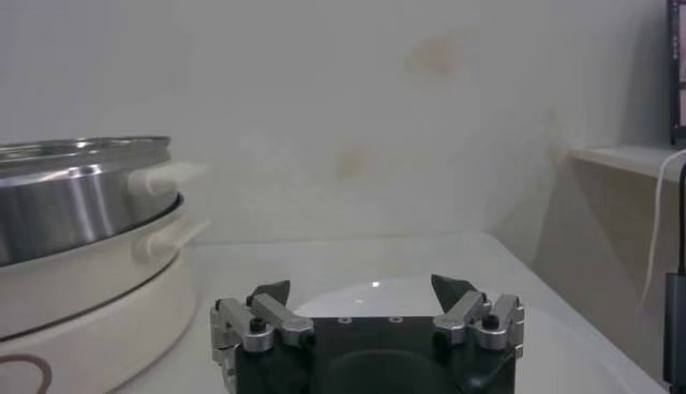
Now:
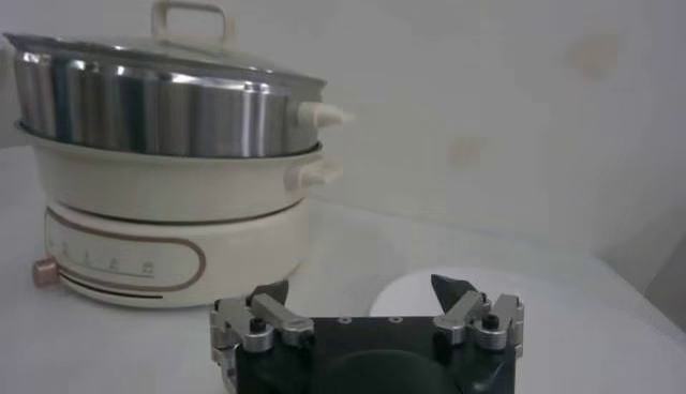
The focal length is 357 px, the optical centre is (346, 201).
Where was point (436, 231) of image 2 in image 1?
[339, 250]
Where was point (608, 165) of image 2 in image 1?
[475, 155]
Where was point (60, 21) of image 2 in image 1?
out of view
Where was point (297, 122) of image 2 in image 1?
[131, 194]
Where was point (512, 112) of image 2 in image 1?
[382, 124]
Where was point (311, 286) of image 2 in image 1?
[200, 349]
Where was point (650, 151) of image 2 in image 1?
[504, 136]
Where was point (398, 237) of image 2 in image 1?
[300, 266]
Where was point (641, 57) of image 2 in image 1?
[475, 57]
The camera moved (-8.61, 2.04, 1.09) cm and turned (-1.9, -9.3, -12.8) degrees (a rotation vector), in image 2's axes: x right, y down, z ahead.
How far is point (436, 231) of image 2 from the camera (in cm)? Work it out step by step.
In image 1: (339, 250)
Lens distortion: small
Without the rotation = (339, 250) rotated by (1.9, 9.3, 12.8) degrees = (387, 242)
Shift in x = 387 - 436 = -49 px
Pixels from centre = 387 - 346 = 41 px
Depth = (focal length * move right - pixels from centre * move ahead) / shift = (357 * (-8.61) - 41 * 1.09) / (-49) = (-3073.77 - 44.69) / (-49) = -3118.46 / (-49) = 63.6 cm
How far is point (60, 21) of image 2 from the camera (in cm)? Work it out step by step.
In image 1: out of view, so can't triangulate
Depth by eye: about 75.5 cm
